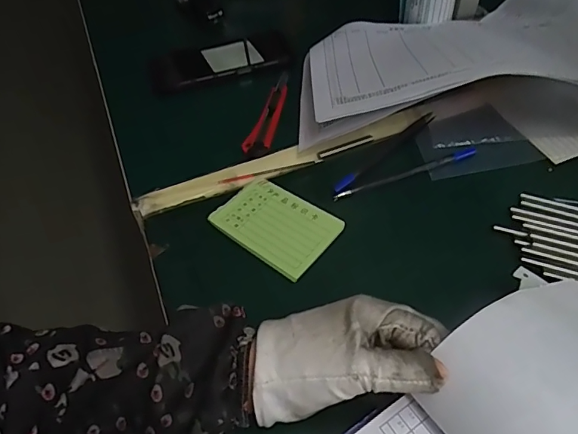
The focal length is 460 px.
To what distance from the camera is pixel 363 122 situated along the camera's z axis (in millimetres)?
408

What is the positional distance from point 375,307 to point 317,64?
32.3 cm

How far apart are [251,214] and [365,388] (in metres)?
0.201

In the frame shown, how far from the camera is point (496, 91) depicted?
1.650 ft

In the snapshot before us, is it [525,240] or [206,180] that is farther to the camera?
[206,180]

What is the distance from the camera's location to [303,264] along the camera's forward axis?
36.4 centimetres

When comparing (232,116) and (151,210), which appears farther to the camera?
(232,116)

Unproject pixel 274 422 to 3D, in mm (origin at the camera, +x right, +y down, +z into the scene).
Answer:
(-9, 121, 270)

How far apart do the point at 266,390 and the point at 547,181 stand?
0.315 m

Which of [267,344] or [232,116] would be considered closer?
[267,344]

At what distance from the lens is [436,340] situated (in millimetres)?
252

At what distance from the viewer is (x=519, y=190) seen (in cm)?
40.4

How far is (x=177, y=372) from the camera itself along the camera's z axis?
262 mm

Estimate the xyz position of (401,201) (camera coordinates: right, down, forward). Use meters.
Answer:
(0.100, -0.014, 0.409)

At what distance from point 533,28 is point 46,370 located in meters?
0.596

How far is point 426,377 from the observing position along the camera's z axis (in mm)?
235

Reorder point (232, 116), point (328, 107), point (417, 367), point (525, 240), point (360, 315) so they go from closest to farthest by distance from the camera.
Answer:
point (417, 367)
point (360, 315)
point (525, 240)
point (328, 107)
point (232, 116)

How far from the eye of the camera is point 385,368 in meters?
0.239

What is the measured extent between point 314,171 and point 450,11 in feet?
0.961

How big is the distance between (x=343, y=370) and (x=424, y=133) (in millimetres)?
295

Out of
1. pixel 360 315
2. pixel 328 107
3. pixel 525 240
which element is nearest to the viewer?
pixel 360 315

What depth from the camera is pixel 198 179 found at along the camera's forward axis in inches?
17.02

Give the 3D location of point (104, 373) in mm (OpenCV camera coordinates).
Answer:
(-106, 89, 263)
